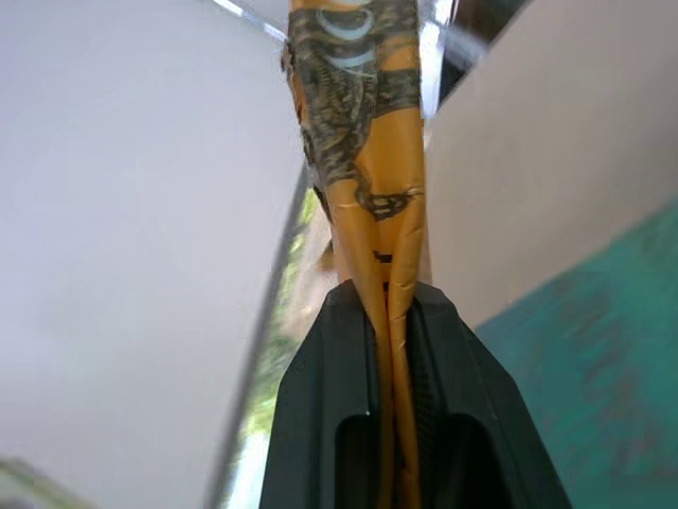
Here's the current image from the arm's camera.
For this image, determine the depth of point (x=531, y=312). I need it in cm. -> 33.3 centimeters
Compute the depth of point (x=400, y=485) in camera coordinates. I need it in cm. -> 6.9 centimeters
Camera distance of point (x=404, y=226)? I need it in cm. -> 7.9 centimeters
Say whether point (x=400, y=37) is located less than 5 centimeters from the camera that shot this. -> no
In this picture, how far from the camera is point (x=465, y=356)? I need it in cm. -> 6.6 centimeters
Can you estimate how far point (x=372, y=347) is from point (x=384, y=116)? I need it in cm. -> 5.0 centimeters
